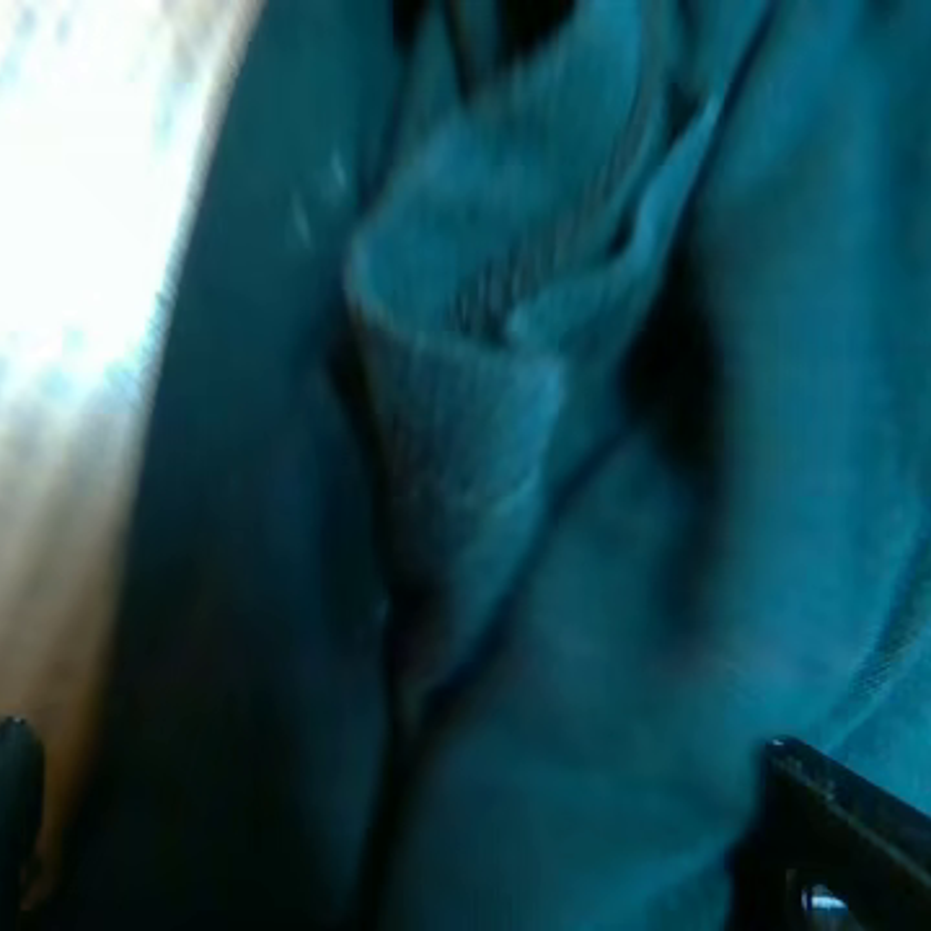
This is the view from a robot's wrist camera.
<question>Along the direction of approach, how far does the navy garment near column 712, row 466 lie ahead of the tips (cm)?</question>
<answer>Looks like 2.7 centimeters.</answer>
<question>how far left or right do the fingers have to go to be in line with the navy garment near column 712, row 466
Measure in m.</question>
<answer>Probably 0.042 meters right.</answer>
